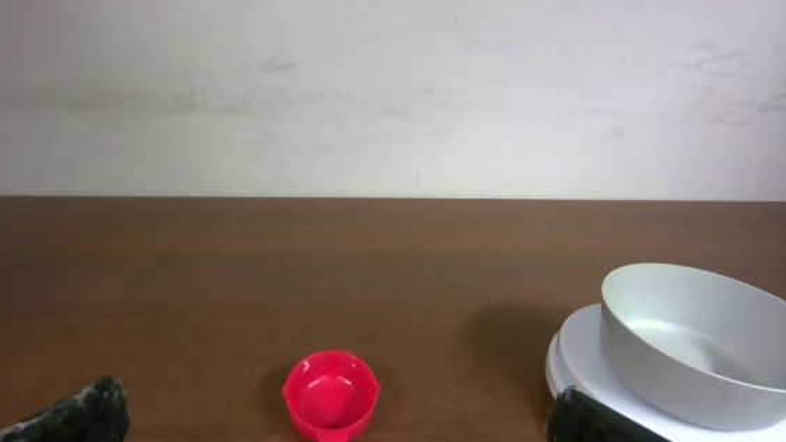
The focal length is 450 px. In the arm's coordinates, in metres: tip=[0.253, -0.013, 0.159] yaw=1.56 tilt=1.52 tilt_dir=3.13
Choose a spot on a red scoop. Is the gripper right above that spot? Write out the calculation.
Red scoop: pixel (333, 398)
Going straight down, the gripper lands: below the picture
Offset right in the picture ≈ -0.007 m
Offset up in the picture ≈ 0.151 m
Picture right, in the arm's axes = (cos(yaw), sin(yaw)) = (cos(1.56), sin(1.56)) = (0.011, 1.000)
Picture up, in the arm's axes = (-sin(yaw), cos(yaw)) = (-1.000, 0.011)
Move = offset right * picture right + offset up * picture up = -0.007 * (0.011, 1.000) + 0.151 * (-1.000, 0.011) = (-0.151, -0.005) m
Goal = tip + move = (0.253, -0.013) + (-0.151, -0.005) = (0.102, -0.018) m
Distance to move = sqrt((-0.151)^2 + (-0.005)^2) = 0.151 m
Lined up (within 0.02 m)? 0.151 >= 0.02, so no
